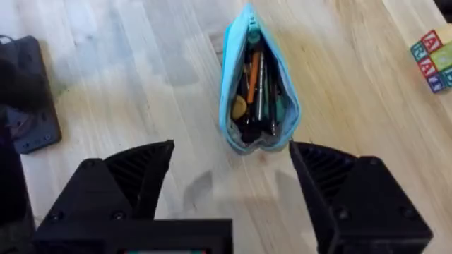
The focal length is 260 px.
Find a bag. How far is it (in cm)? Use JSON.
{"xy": [247, 25], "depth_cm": 35.6}
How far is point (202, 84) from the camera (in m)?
0.44
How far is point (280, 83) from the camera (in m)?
0.39
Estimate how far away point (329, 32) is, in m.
0.46
